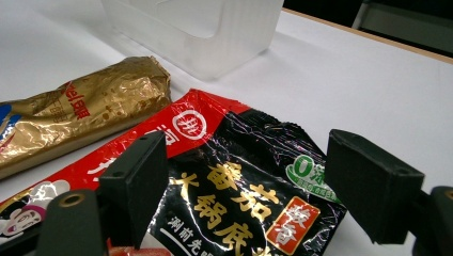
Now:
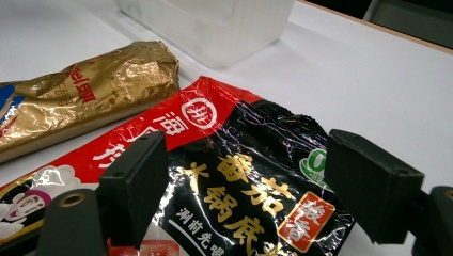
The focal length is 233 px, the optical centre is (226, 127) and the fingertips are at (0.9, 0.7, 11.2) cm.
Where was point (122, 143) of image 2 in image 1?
[115, 157]
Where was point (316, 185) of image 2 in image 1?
[302, 189]
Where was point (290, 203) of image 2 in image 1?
[277, 208]
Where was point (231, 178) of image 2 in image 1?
[220, 186]
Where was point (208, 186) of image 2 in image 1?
[198, 194]
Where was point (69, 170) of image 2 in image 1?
[65, 184]
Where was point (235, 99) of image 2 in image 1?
[223, 110]
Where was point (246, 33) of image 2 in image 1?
[235, 45]
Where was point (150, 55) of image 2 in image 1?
[142, 71]
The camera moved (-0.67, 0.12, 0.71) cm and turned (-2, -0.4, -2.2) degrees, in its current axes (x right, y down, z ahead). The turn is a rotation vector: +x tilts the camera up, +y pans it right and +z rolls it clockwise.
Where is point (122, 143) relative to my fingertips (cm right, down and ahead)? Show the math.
Match in image 1: (115, 157)
Lens distortion: small
Corrected for the turn = (115, 157) rotated by (2, 0.4, 2.2) degrees = (116, 144)
Parallax in x = 116 - 122 = -6 px, too small to triangulate
Estimated depth ≈ 13.8 cm
Right of the camera = (x - centre x) × depth / focal length = (122 - 226) × 13.8 / 233 = -6.2 cm
Down from the camera = (y - centre y) × depth / focal length = (143 - 127) × 13.8 / 233 = 0.9 cm
Offset = (right, down, depth) - fingertips = (-6.2, 0.9, 13.8) - (0.9, 0.7, 11.2) = (-7.1, 0.2, 2.6) cm
Would the fingertips close on that exact spot? no
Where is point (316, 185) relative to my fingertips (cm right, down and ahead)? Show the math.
Match in image 1: (302, 189)
Lens distortion: small
Corrected for the turn = (302, 189) rotated by (2, 0.4, 2.2) degrees = (301, 183)
Parallax in x = 301 - 316 = -15 px
Pixels from centre = 301 - 226 = 75 px
Depth = (focal length × move right - pixels from centre × move ahead) / parallax = (233 × (-0.67) - 75 × 0.71) / (-15) = (-156.11 - 53.25) / (-15) = -209.36 / (-15) = 14.0 cm
Right of the camera = (x - centre x) × depth / focal length = (316 - 226) × 14.0 / 233 = 5.4 cm
Down from the camera = (y - centre y) × depth / focal length = (185 - 127) × 14.0 / 233 = 3.5 cm
Offset = (right, down, depth) - fingertips = (5.4, 3.5, 14.0) - (0.9, 0.7, 11.2) = (4.5, 2.8, 2.8) cm
Would the fingertips close on that exact spot? no
